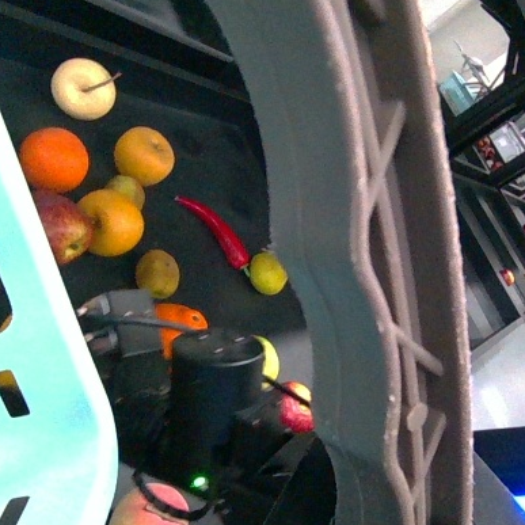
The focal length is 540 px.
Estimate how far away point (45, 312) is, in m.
0.221
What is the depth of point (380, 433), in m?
0.061
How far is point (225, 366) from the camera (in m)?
0.304
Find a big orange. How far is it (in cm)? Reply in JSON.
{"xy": [54, 159], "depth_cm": 60.9}
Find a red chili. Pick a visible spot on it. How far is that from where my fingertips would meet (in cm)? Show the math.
Where the fingertips would meet: pixel (377, 418), depth ≈ 10.2 cm
Red chili: pixel (232, 247), depth ≈ 88.0 cm
Forward = object depth - fingertip depth = 88.0 - 10.2 = 77.8 cm
Right of the fingertips ≈ -16.7 cm
Down from the fingertips ≈ -11.3 cm
Distance = √(forward² + right² + down²) = √(77.8² + (-16.7)² + (-11.3)²) = 80.4 cm
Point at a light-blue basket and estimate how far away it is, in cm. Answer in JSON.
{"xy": [3, 501], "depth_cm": 22.7}
